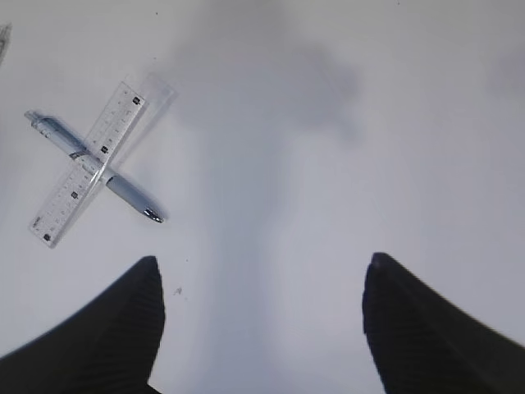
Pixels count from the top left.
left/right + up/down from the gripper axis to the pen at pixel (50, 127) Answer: left: 17.3cm; down: 2.7cm
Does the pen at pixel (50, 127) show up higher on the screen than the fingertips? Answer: yes
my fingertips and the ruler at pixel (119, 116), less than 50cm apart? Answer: yes
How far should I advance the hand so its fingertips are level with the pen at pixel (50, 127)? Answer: 23.7cm
